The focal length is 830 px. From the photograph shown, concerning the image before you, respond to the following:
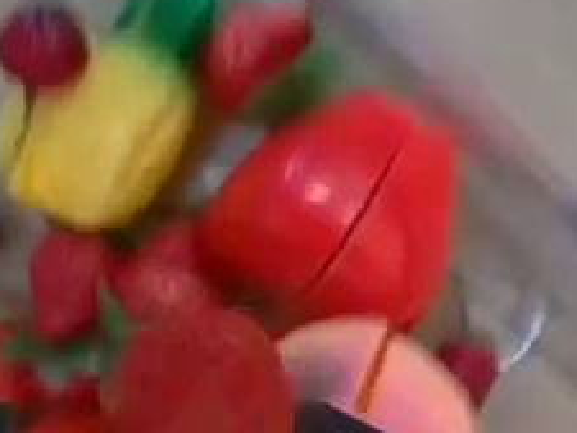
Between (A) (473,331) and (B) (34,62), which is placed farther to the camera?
(A) (473,331)

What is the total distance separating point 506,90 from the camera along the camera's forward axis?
23.9 cm

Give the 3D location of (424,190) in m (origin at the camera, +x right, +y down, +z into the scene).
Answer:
(0.029, -0.005, 0.203)

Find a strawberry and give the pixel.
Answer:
[196, 408]

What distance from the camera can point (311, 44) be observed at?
8.79 inches

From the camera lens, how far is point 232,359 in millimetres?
174

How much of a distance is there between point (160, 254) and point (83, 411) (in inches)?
2.04

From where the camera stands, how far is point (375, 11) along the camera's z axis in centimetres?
24.2

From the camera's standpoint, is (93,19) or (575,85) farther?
(93,19)

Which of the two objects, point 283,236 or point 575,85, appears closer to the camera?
point 283,236

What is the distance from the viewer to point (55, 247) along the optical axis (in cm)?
21.8

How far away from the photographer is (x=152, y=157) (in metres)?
0.219

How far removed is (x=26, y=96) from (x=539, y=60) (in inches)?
5.15

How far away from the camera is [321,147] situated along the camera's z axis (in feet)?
0.669

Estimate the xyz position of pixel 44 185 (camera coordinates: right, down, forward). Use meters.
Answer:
(-0.064, -0.009, 0.214)

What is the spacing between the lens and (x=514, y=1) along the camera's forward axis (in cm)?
23.6

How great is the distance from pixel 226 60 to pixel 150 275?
0.189 ft

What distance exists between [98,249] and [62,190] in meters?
0.020
